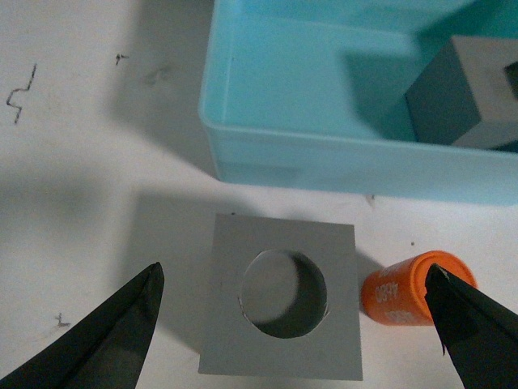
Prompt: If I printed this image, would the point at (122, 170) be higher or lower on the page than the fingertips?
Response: higher

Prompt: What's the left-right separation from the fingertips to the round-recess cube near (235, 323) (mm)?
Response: left: 22 millimetres

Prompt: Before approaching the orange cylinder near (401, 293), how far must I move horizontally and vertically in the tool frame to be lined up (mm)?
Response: right: 82 millimetres; down: 84 millimetres

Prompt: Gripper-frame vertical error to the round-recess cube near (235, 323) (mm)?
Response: down: 77 millimetres

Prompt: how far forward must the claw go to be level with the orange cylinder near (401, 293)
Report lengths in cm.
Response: 6.9 centimetres

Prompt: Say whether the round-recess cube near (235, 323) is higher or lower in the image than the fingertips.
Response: lower

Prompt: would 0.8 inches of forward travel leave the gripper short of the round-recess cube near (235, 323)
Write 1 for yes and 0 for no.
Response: 1

